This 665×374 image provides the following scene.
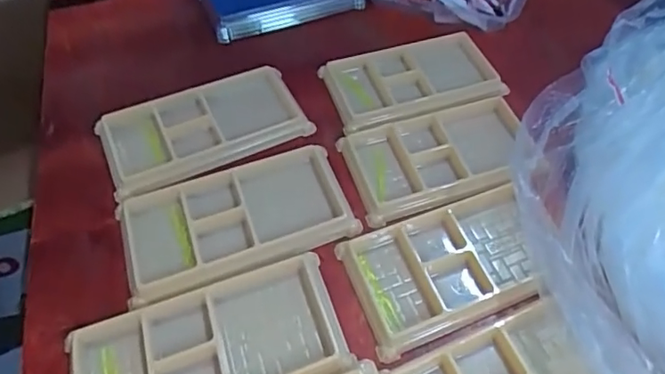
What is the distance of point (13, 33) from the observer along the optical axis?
75.7 cm

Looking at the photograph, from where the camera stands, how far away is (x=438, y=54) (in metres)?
0.478

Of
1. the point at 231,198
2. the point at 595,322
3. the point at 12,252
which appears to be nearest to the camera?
the point at 595,322

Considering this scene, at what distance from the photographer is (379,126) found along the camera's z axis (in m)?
0.414

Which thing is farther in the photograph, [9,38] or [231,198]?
[9,38]

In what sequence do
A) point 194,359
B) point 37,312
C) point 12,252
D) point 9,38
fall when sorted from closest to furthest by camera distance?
point 194,359 → point 37,312 → point 12,252 → point 9,38

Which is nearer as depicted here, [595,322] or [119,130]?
[595,322]

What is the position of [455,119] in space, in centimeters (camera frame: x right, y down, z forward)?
(9.6, -5.2, 41.7)

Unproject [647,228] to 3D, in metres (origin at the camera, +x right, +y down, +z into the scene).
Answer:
(0.175, 0.024, 0.284)

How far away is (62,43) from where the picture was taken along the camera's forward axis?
0.501 metres

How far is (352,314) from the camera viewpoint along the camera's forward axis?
33.2 centimetres

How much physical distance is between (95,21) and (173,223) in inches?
9.49

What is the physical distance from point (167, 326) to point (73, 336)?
46 mm

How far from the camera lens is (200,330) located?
1.097 ft

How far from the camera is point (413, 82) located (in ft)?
1.464

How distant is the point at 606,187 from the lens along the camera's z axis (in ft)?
0.992

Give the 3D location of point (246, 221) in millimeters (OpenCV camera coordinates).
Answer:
(-53, 21, 369)

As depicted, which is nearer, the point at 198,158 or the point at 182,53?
the point at 198,158

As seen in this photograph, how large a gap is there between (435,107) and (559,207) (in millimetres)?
147

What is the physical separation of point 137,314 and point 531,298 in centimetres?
22.4

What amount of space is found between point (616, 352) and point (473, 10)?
32.8 centimetres

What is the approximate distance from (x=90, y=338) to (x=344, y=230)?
0.494 feet

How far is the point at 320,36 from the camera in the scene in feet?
1.685
